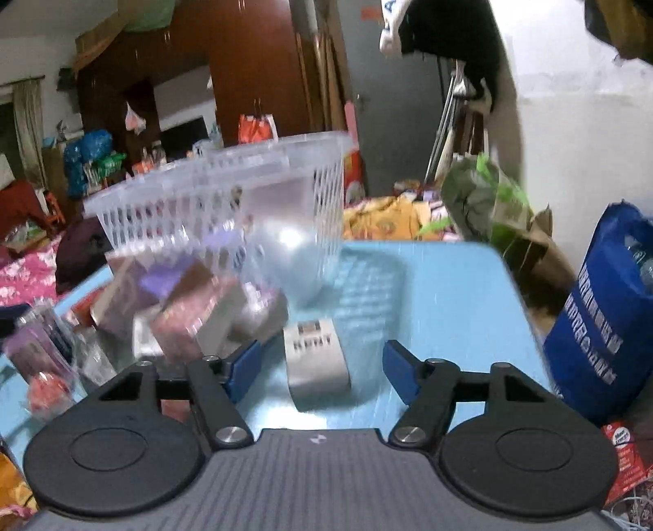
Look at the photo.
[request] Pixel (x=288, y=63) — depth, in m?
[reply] ~1.920 metres
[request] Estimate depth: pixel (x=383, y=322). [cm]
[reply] ~22.9 centimetres
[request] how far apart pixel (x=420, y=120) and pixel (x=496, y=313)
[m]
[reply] ~2.543 metres
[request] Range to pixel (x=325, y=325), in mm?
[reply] ~197 millimetres
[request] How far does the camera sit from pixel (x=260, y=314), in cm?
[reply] ~20.5 centimetres
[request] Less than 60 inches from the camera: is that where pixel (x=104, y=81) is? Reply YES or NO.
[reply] NO
